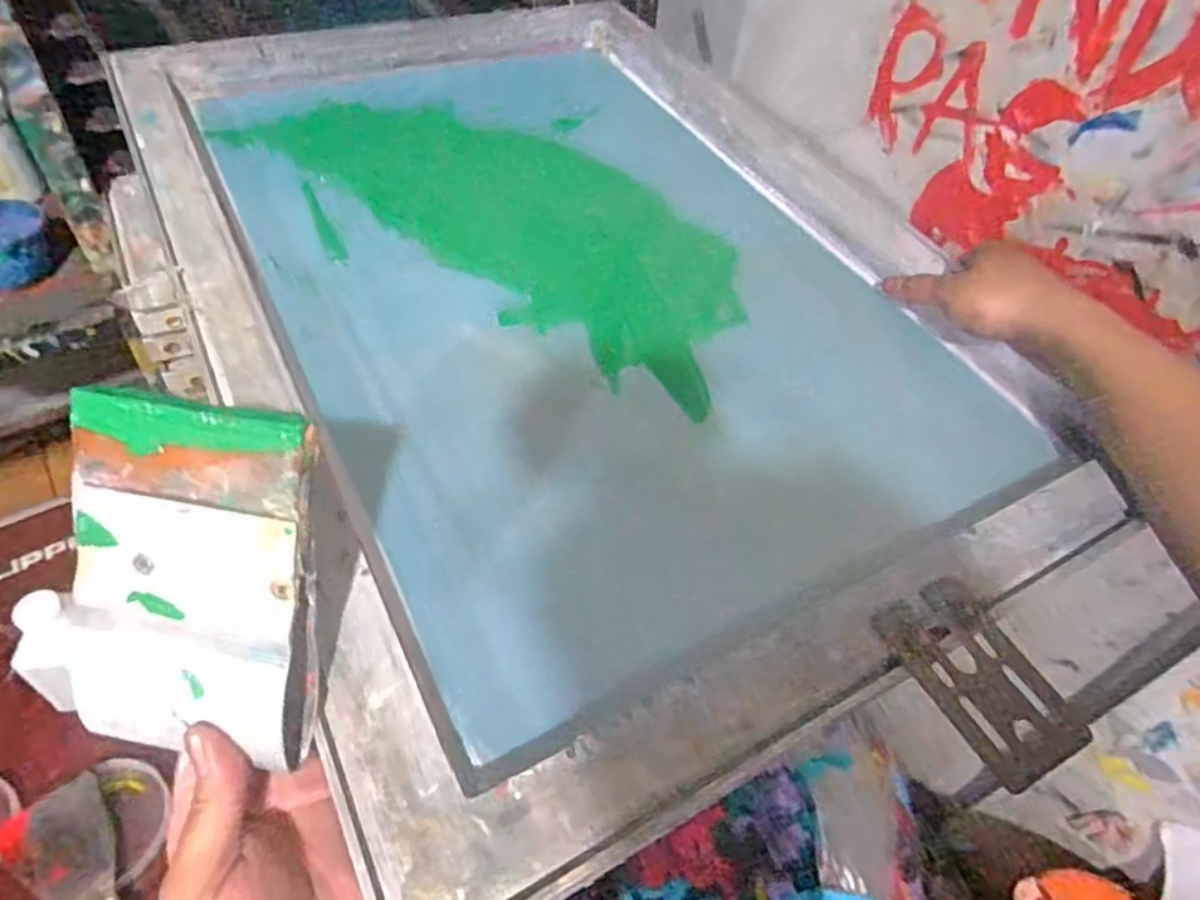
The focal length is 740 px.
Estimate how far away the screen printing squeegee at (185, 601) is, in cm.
25.8
